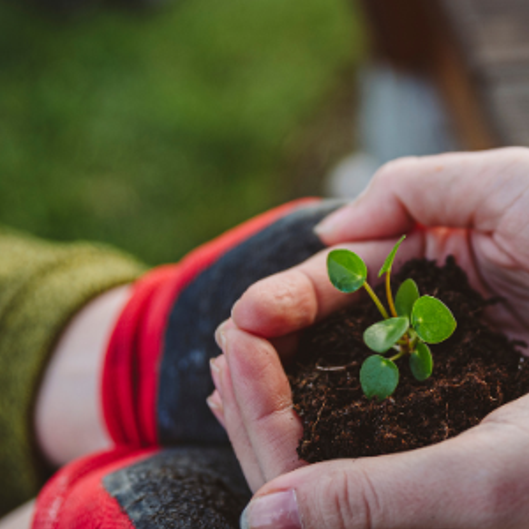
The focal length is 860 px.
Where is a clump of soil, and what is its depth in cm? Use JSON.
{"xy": [413, 402], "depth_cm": 21.6}
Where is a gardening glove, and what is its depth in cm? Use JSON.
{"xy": [187, 327], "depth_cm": 27.5}
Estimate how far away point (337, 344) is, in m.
0.24
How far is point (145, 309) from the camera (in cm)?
29.6
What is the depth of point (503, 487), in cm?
19.3
